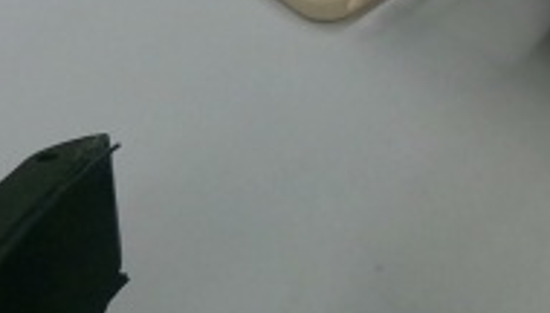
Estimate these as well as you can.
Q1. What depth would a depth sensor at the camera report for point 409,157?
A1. 21.5 centimeters

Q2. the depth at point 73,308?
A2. 8.6 centimeters

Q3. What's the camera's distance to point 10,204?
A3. 7.9 centimeters

